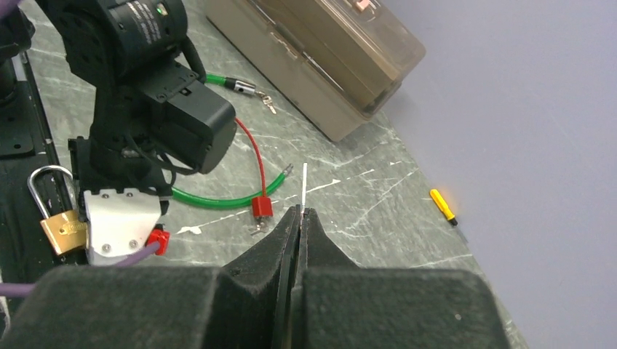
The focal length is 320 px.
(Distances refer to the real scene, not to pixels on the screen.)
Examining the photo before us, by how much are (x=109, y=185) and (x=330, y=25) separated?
0.427 meters

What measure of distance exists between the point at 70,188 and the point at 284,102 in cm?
40.6

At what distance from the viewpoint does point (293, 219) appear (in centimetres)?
12.4

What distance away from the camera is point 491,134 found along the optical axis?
67.3 centimetres

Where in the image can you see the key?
(303,182)

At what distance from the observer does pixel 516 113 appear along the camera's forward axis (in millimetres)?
630

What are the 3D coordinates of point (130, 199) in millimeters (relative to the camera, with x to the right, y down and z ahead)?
(-179, 26, 305)

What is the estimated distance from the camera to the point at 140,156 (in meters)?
0.299

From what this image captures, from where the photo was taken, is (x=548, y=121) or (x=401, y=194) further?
(x=401, y=194)

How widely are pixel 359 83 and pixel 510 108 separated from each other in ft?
1.057

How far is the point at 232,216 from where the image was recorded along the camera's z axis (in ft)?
1.595

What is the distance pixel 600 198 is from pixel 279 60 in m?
0.643

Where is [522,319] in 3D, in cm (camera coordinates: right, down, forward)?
(46.5, 32.7, 69.6)

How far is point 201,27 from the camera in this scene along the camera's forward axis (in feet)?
2.134

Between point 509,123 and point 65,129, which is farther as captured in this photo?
point 509,123

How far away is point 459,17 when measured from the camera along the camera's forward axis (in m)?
0.673

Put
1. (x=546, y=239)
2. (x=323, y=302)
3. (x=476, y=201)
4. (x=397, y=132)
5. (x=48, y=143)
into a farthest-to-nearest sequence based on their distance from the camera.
(x=397, y=132)
(x=476, y=201)
(x=546, y=239)
(x=48, y=143)
(x=323, y=302)

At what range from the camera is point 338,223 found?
58.8cm
